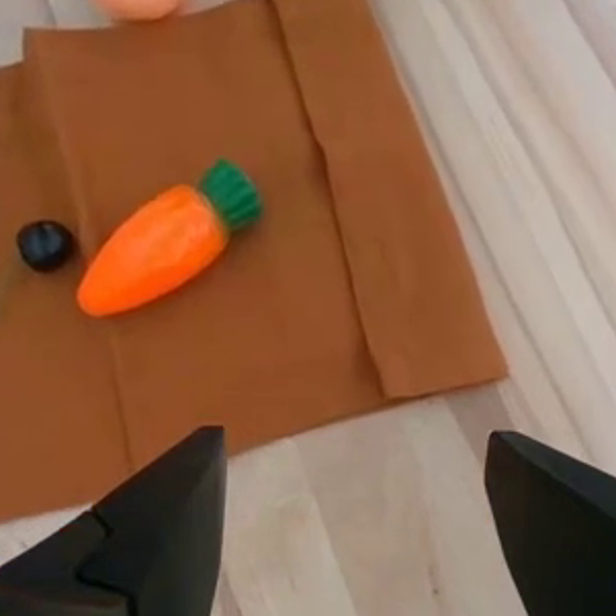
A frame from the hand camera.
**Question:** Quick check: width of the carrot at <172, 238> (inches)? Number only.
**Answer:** 1.4

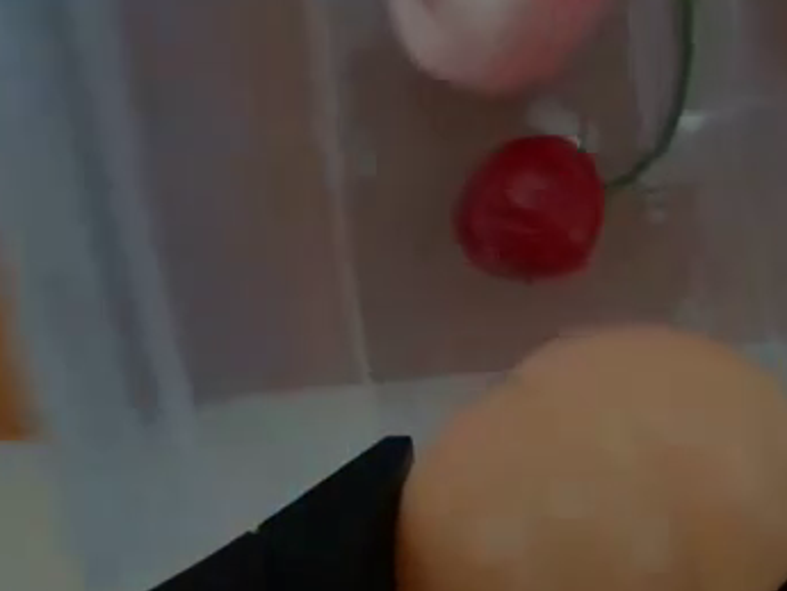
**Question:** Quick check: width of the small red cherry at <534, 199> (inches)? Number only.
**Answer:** 0.9

